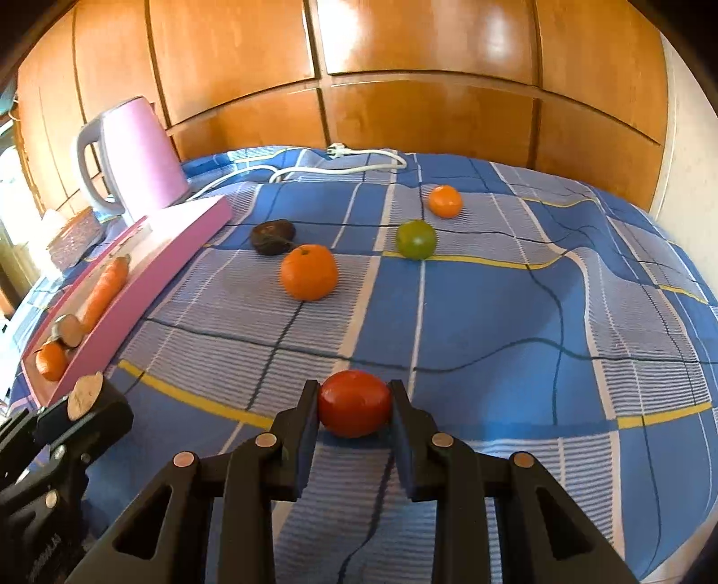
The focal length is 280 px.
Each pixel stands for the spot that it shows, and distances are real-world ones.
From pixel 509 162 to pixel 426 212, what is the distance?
0.995 ft

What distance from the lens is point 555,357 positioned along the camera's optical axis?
0.123 metres

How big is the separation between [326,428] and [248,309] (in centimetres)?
11.2

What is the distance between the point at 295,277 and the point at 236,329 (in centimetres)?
5.3

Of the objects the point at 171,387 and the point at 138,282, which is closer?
the point at 171,387

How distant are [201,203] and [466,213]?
1.015ft

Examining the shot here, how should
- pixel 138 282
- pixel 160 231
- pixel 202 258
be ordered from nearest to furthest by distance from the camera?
pixel 138 282
pixel 202 258
pixel 160 231

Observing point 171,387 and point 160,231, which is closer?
point 171,387

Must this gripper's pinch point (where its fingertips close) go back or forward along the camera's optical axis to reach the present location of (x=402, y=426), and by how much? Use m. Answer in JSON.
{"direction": "back", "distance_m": 0.043}

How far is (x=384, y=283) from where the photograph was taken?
19.4cm

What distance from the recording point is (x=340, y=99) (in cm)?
37.9

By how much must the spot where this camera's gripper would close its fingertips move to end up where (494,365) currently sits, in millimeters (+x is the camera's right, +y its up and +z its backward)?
(74, 9, 0)

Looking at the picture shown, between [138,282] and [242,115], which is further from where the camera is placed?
[242,115]

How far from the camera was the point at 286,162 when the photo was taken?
430 millimetres

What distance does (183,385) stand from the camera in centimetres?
14.2

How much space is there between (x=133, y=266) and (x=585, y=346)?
45.1 centimetres

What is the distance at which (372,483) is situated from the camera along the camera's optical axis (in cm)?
9.5

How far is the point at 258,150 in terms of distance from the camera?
45.6 cm

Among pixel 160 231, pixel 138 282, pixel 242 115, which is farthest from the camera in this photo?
pixel 242 115

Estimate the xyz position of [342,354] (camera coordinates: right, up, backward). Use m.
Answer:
(-0.005, -0.023, -0.151)

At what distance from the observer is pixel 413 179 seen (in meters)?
0.323

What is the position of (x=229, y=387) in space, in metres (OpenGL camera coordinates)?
(-0.069, -0.041, -0.140)

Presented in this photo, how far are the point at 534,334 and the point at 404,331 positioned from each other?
8.0 cm

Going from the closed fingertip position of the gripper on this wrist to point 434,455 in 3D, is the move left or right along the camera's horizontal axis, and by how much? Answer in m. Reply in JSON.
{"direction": "right", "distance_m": 0.023}

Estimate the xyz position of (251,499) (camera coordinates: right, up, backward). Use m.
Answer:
(-0.024, -0.045, -0.052)

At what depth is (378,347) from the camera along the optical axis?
0.153 m

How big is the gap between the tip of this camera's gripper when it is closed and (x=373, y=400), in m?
0.028
